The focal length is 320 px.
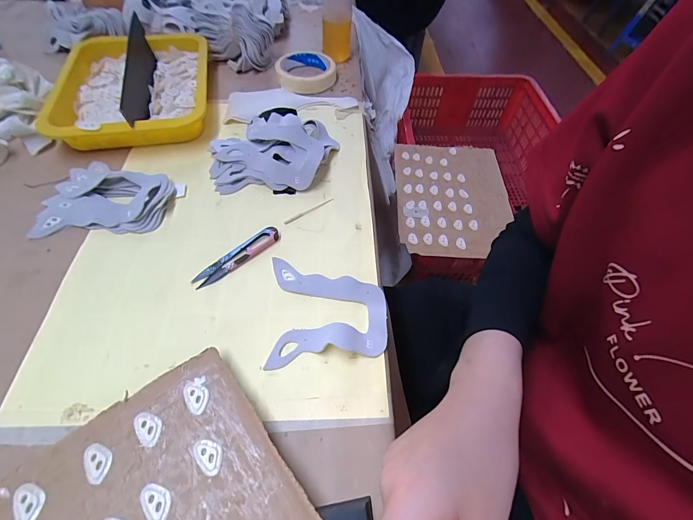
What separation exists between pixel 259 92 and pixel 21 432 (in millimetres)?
485

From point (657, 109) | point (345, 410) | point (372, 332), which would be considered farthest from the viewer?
point (372, 332)

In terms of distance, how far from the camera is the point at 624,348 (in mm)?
218

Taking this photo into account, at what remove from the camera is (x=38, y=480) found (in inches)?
8.56

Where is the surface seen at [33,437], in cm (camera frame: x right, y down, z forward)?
(-24.5, 13.8, 25.3)

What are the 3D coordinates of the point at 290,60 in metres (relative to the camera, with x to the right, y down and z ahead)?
(-0.096, -0.341, 0.554)

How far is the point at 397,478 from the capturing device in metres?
0.19

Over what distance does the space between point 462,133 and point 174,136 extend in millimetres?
966

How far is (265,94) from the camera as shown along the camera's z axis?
50.9 centimetres

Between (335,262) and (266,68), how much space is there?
0.41 metres

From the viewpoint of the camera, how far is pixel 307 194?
1.321 ft

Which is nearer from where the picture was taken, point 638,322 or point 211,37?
point 638,322

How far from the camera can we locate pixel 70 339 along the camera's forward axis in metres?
0.30

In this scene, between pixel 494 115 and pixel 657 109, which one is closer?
pixel 657 109

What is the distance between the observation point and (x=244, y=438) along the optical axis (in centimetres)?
23.7

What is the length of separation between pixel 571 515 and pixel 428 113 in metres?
1.07

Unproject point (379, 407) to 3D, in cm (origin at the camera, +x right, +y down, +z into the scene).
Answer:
(2.8, 12.4, 27.3)

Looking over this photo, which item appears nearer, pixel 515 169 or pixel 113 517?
pixel 113 517

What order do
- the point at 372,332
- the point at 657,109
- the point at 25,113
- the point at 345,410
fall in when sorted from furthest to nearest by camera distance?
the point at 25,113
the point at 372,332
the point at 345,410
the point at 657,109

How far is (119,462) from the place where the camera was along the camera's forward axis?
225 millimetres

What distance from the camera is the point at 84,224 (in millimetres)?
357

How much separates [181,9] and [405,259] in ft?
2.43

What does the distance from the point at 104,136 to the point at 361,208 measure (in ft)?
1.06
